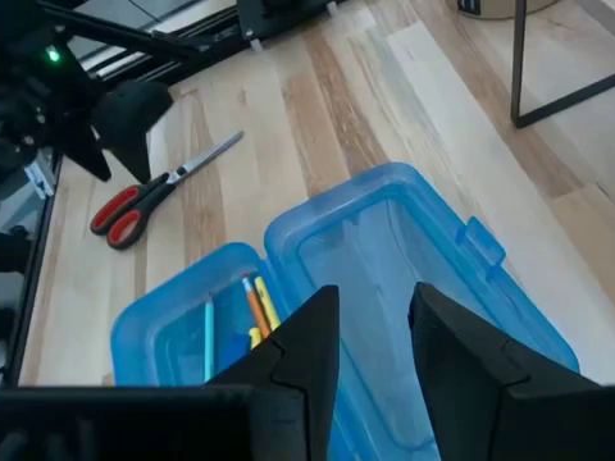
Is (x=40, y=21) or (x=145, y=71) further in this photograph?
(x=145, y=71)

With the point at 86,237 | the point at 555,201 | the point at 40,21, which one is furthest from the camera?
the point at 86,237

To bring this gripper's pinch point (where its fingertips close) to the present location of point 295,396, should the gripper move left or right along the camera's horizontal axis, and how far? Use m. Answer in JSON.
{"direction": "left", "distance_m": 0.019}

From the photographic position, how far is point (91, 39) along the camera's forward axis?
50.9 centimetres

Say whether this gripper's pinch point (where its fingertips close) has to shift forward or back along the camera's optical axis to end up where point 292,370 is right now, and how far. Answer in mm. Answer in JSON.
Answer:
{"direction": "back", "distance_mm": 45}

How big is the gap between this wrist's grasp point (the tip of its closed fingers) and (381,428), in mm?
184

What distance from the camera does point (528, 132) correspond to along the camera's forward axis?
1.078ft

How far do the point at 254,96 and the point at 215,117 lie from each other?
5.1cm

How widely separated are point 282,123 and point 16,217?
1.203 ft

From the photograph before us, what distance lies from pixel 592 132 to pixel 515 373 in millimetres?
326

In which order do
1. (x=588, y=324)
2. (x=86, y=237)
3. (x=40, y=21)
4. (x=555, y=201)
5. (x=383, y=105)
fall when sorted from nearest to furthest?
(x=588, y=324), (x=555, y=201), (x=40, y=21), (x=383, y=105), (x=86, y=237)

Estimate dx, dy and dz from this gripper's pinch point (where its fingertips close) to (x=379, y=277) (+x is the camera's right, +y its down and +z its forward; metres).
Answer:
(0.037, 0.016, 0.205)

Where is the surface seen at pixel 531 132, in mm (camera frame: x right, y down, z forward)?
(183, -80, 328)

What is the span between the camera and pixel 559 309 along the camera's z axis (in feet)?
0.839

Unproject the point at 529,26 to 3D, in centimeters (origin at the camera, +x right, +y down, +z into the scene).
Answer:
(21.4, -19.7, 38.6)

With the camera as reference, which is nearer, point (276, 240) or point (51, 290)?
point (276, 240)

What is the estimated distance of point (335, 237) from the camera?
1.129ft

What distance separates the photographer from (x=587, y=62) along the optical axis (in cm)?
34.0

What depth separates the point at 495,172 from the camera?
323mm

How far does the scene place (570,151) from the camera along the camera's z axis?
0.306 metres

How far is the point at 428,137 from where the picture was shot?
36.4cm

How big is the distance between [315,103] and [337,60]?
0.212ft

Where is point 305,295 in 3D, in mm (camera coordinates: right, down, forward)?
(-1, 49, 319)

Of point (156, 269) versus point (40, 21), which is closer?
point (40, 21)

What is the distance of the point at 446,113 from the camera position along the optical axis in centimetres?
37.1

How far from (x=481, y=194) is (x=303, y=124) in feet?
0.653

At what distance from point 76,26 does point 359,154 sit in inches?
14.61
